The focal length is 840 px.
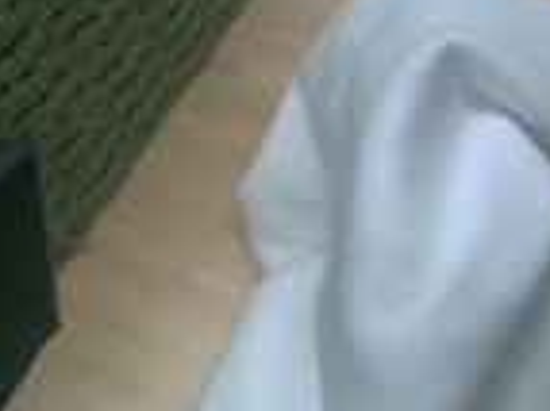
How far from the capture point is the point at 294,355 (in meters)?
0.21

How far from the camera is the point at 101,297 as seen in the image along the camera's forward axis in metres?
0.27

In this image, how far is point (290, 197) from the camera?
240 mm

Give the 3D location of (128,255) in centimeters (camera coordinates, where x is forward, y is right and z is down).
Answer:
(27.1, -4.5, 1.5)

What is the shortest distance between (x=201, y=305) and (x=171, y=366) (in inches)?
0.77

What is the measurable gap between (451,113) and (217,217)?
112mm

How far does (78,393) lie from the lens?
25.1 centimetres

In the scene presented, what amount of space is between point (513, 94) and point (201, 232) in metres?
0.12

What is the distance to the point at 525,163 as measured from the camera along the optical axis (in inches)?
6.64

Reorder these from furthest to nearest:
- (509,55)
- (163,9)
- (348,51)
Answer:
(163,9) → (348,51) → (509,55)

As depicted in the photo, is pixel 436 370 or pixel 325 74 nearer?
pixel 436 370

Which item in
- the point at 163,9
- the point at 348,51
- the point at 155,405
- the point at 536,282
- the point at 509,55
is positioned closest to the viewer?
the point at 536,282

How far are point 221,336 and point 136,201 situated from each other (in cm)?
5.6

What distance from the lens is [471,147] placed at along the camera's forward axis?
0.18m

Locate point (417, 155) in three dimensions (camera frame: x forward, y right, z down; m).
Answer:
(0.173, 0.030, -0.011)

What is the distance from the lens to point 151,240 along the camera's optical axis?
273 mm

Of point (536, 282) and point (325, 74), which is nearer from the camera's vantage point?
point (536, 282)

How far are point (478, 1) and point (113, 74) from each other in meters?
0.12

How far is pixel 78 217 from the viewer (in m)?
0.27

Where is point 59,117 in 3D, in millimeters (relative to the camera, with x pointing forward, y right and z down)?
(247, -61, -26)

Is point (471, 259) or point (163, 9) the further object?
point (163, 9)

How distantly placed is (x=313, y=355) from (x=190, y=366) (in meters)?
0.05

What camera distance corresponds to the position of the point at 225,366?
21.6cm
